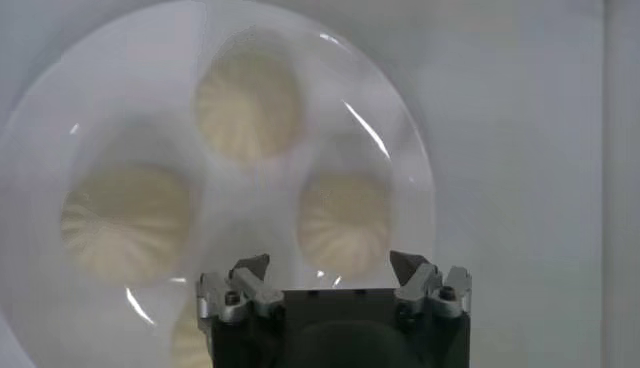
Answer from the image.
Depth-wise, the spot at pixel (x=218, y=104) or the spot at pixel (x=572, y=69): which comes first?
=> Weighing the spot at pixel (x=218, y=104) against the spot at pixel (x=572, y=69) for camera distance, the nearer is the spot at pixel (x=218, y=104).
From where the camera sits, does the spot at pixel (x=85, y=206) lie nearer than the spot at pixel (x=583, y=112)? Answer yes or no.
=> Yes
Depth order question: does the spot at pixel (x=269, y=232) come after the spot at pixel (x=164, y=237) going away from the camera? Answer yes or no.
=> Yes
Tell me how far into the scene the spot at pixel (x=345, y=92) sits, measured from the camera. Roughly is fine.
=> From where the picture was taken, the spot at pixel (x=345, y=92) is about 27 cm away.
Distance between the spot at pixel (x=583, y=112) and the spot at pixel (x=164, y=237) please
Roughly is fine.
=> The spot at pixel (x=583, y=112) and the spot at pixel (x=164, y=237) sit about 42 cm from each other.
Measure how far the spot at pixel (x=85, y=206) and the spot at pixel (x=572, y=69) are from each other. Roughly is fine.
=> The Euclidean distance from the spot at pixel (x=85, y=206) to the spot at pixel (x=572, y=69) measures 46 cm.
